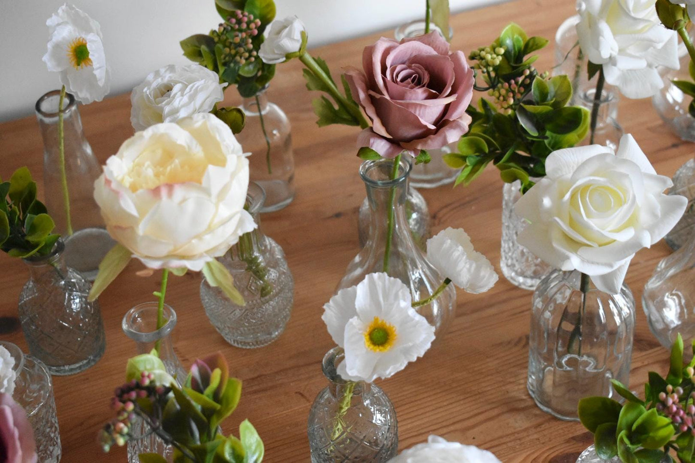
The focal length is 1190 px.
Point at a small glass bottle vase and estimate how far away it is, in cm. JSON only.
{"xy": [77, 185], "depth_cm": 93.1}
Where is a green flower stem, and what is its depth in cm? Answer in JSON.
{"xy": [63, 159], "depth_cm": 89.5}
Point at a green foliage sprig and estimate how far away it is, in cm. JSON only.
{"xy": [516, 113], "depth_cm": 75.9}
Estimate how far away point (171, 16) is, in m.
1.139
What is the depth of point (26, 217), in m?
0.786
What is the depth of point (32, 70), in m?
1.127
